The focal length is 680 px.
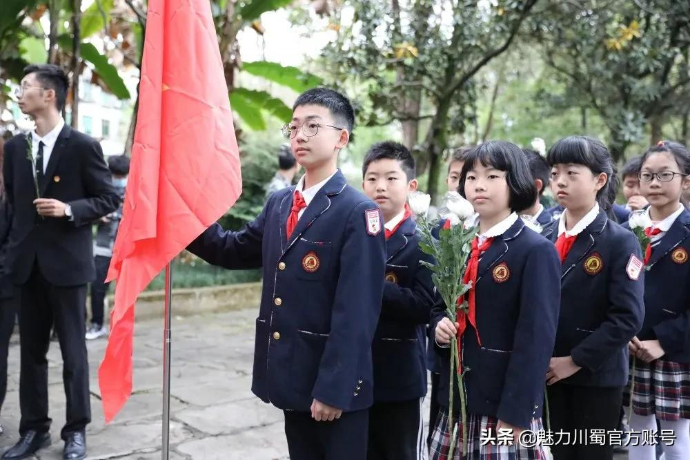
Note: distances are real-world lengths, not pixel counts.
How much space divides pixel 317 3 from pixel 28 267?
452 centimetres

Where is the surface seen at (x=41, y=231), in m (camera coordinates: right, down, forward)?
(-1.60, 0.01, 3.60)

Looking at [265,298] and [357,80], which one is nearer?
[265,298]

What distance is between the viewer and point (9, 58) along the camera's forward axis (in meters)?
6.73

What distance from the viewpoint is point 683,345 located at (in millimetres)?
3240

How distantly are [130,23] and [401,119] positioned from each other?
3.33 m

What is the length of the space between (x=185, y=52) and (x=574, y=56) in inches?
253

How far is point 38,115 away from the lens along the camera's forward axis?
11.9ft

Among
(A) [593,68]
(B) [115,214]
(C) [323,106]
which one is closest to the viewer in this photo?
(C) [323,106]

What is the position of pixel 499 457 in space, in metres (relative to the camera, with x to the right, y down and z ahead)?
(0.54, 0.79, 2.38)

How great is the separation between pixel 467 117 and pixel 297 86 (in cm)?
200

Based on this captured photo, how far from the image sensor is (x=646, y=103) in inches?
318

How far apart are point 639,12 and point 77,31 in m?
5.63

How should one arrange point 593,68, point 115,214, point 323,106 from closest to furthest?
point 323,106 < point 115,214 < point 593,68

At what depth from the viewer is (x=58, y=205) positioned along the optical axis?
3473mm

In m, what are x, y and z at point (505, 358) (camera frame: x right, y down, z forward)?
(0.56, 0.45, 2.40)

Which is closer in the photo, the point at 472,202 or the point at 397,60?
the point at 472,202

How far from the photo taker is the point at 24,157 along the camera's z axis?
367 cm

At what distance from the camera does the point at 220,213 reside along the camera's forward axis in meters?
2.51

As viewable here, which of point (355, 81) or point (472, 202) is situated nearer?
point (472, 202)

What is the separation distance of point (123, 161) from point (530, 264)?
17.5 ft

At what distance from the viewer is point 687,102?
27.9ft

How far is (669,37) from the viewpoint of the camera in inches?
283
